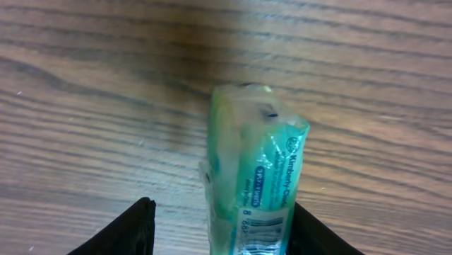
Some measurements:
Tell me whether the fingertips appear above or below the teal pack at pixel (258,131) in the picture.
below
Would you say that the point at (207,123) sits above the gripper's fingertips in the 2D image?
yes
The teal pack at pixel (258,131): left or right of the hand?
right
